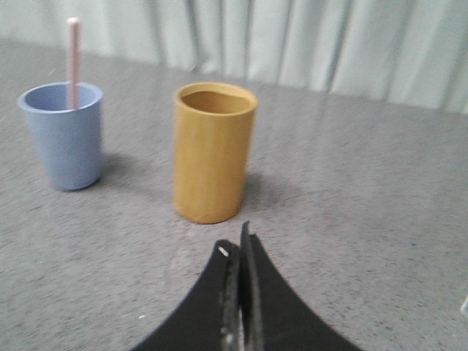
[request] To start with the rightmost of the two items in the image, which should the arm pick up, the pale pink chopstick seen at (72, 22) or the bamboo cylinder seen at (213, 182)?
A. the pale pink chopstick
B. the bamboo cylinder
[reply] B
[request] If the blue cup seen at (66, 134) tows the bamboo cylinder seen at (213, 182) behind it, which way is the pair heading in the image, left or right?
A. left
B. right
[reply] A
[request] Taking image rows numbered from the bottom, is the row of the pale pink chopstick seen at (72, 22) minus the row of the blue cup seen at (66, 134) negative or positive?
A. negative
B. positive
[reply] B
